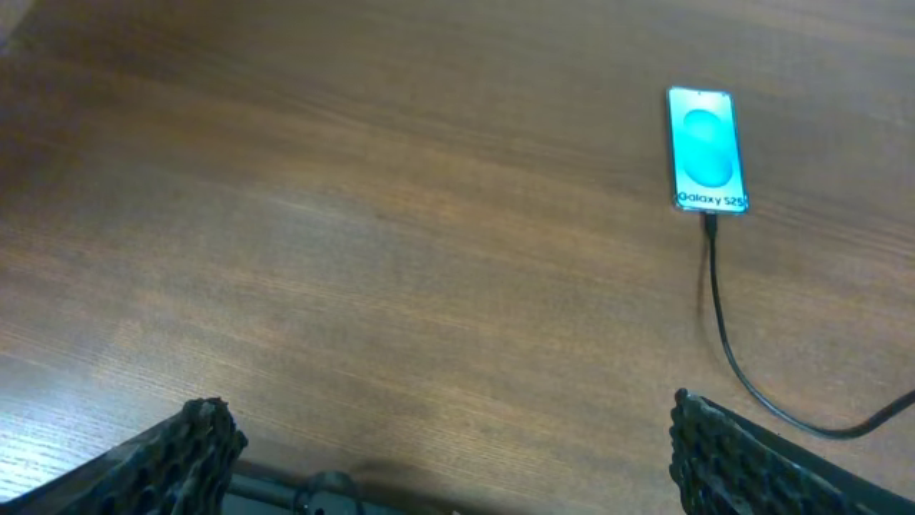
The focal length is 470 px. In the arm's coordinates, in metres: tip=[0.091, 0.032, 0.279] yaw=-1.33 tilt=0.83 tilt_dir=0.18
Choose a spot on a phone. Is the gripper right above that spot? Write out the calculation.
Phone: at (709, 190)
Where the gripper would land: (432, 433)
Offset right in the picture ≈ 0.266 m
Offset up in the picture ≈ 0.226 m
Picture right, in the arm's axes = (cos(yaw), sin(yaw)) = (cos(-1.33), sin(-1.33)) = (0.238, -0.971)
Picture up, in the arm's axes = (-sin(yaw), cos(yaw)) = (0.971, 0.238)
Move = offset right * picture right + offset up * picture up = 0.266 * (0.238, -0.971) + 0.226 * (0.971, 0.238) = (0.283, -0.204) m
New position = tip + move = (0.091, 0.032) + (0.283, -0.204) = (0.374, -0.172) m
Length of the move = sqrt(0.283^2 + (-0.204)^2) = 0.349 m
Lined up (within 0.02 m)? 0.349 >= 0.02, so no
